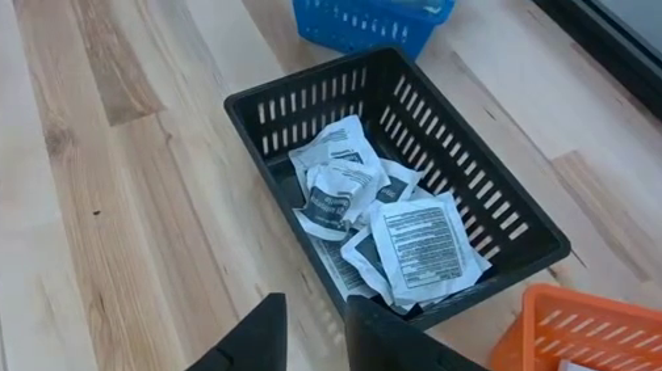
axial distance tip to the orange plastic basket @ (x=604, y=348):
6.9 centimeters
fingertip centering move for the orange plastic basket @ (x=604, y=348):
right by 14.1 centimeters, down by 6.0 centimeters
